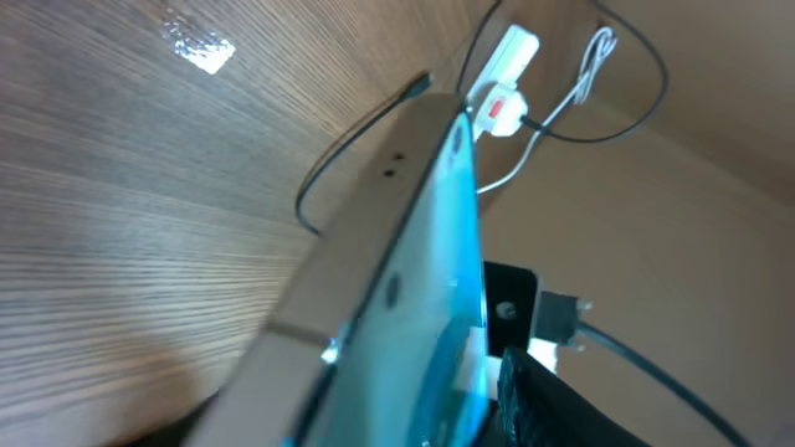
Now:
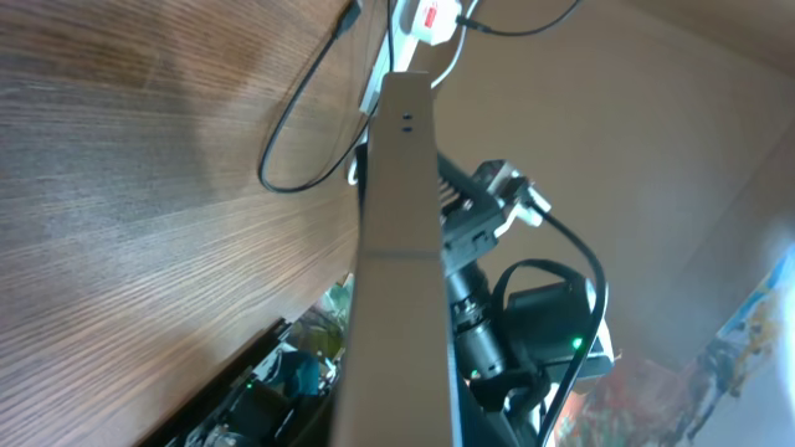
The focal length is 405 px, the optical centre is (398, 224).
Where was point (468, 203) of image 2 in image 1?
moved
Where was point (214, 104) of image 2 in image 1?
[273, 115]
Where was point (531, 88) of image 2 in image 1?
[587, 214]
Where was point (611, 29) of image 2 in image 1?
[677, 174]
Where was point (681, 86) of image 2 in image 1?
[751, 243]
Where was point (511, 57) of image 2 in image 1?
[571, 181]
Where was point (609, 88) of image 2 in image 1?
[670, 230]
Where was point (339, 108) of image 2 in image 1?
hidden
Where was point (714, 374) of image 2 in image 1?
out of view
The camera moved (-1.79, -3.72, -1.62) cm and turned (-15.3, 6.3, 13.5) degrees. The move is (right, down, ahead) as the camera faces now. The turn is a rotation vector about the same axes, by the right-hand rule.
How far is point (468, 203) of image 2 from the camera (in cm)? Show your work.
Match in image 1: it moved, so can't triangulate
Depth by eye ≈ 25.5 cm
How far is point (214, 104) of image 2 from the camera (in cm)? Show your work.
Match in image 1: (273, 115)
Lens distortion: small
Corrected for the turn = (273, 115) rotated by (15.3, -6.3, -13.5) degrees = (165, 24)
Shift in y = 24 - 104 = -80 px
Pixels from centre = 24 - 224 = -200 px
Depth = (focal length · move down - pixels from centre · move ahead) / shift = (405 · (-3.72) - (-200) · (-1.62)) / (-80) = (-1506.6 - 324) / (-80) = -1830.6 / (-80) = 22.9 cm
